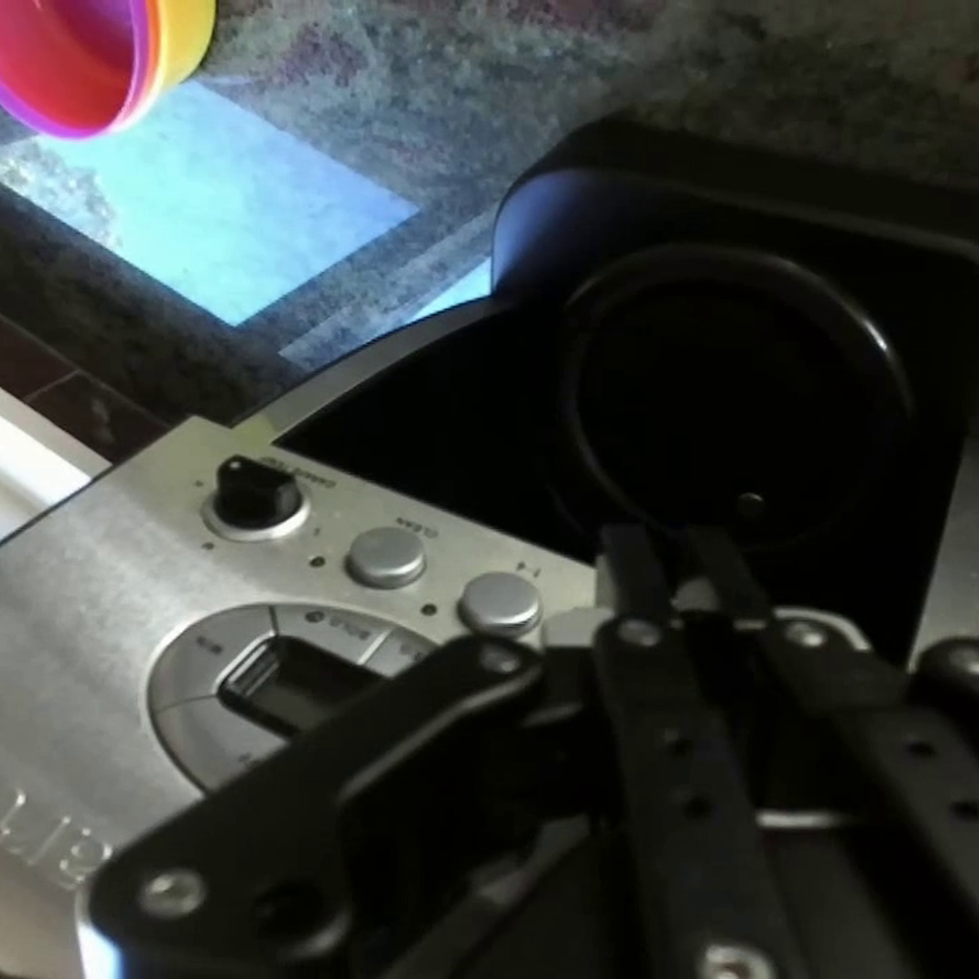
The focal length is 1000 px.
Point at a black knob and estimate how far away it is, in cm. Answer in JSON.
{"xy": [257, 501], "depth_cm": 19.4}
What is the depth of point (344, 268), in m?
0.48
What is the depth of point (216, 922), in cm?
8.2
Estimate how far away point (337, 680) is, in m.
0.16
